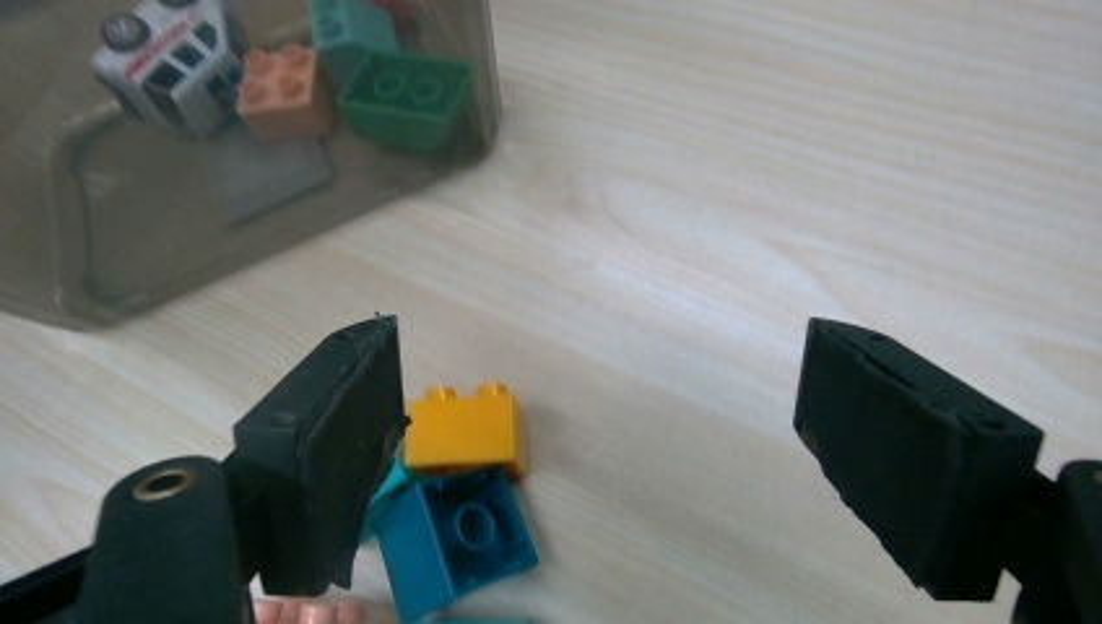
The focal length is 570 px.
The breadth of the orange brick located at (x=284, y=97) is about 24 mm.
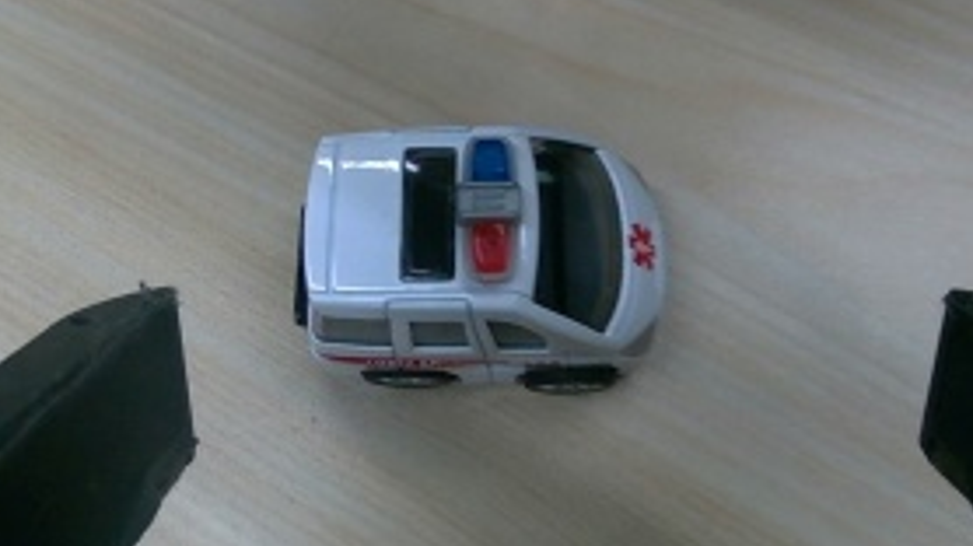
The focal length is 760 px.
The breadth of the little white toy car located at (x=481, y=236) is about 57 mm.
